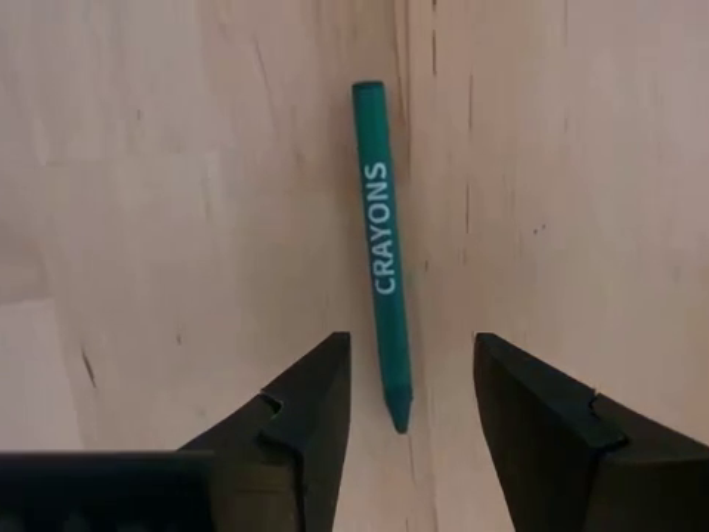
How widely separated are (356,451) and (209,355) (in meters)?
0.05

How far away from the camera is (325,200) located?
12.0 centimetres

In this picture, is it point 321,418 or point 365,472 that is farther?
point 365,472

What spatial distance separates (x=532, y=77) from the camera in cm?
11.8

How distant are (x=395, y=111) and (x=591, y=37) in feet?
0.17

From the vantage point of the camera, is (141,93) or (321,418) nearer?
(321,418)

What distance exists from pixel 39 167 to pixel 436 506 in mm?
134

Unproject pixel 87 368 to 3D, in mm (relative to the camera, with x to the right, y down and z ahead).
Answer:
(-67, 26, 124)

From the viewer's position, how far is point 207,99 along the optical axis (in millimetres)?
116

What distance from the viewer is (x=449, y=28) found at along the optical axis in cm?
11.6

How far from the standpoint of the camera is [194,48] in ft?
0.38

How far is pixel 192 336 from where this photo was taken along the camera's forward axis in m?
0.12

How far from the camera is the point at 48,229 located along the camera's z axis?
11.9cm

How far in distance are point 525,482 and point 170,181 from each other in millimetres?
101

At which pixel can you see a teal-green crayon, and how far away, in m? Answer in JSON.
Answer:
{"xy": [383, 281], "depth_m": 0.117}

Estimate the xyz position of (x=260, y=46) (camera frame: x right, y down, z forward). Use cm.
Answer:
(-2.2, -5.2, 11.5)

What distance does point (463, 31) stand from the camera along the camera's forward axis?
11.6 centimetres
